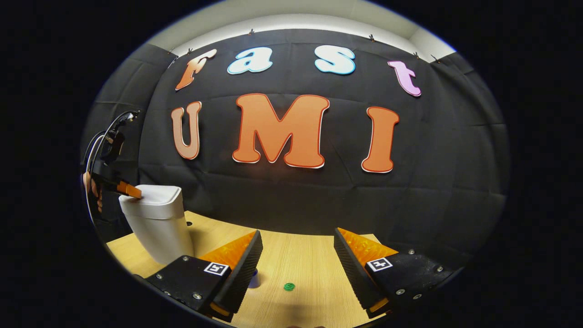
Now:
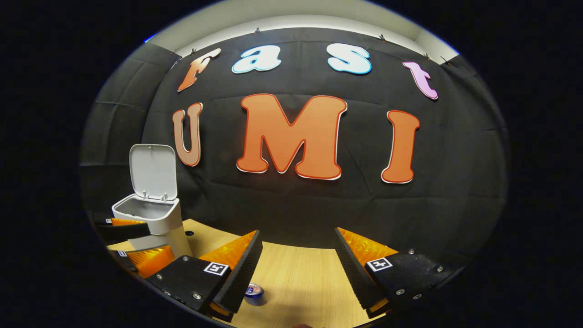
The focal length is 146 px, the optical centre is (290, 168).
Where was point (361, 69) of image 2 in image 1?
[345, 69]
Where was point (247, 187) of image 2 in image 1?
[241, 176]
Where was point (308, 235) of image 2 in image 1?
[297, 221]
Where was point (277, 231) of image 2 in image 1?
[268, 217]
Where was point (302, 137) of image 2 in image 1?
[290, 131]
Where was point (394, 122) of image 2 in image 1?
[373, 117]
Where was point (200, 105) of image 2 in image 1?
[199, 103]
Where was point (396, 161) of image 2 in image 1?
[375, 153]
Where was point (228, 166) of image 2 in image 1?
[224, 158]
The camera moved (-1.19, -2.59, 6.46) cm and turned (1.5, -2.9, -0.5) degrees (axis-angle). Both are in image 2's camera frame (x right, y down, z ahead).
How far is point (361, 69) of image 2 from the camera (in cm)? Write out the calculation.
Same point in image 1: (345, 69)
Lens distortion: too large to triangulate
Depth ≈ 39.3 cm
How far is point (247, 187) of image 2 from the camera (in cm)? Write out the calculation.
Same point in image 1: (241, 176)
Lens distortion: small
With the camera's turn undone = (241, 176) rotated by (-1.5, 2.9, 0.5) degrees = (249, 179)
Parallax in y = 179 - 187 = -8 px, too small to triangulate
Depth ≈ 50.4 cm
